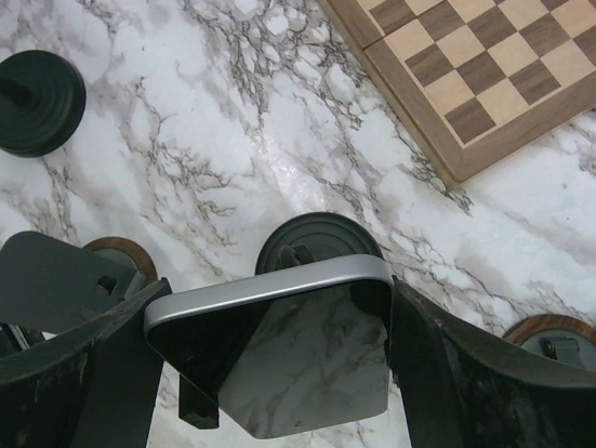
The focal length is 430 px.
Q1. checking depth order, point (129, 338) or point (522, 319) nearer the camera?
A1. point (129, 338)

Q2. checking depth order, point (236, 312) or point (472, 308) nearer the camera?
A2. point (236, 312)

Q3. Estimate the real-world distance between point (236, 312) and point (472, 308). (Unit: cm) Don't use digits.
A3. twenty-nine centimetres

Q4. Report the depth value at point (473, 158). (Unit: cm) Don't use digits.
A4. thirty-five centimetres

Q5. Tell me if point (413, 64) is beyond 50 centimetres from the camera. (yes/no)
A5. no

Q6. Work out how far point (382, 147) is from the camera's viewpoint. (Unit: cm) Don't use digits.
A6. thirty-eight centimetres

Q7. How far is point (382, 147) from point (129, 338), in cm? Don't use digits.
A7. thirty-one centimetres

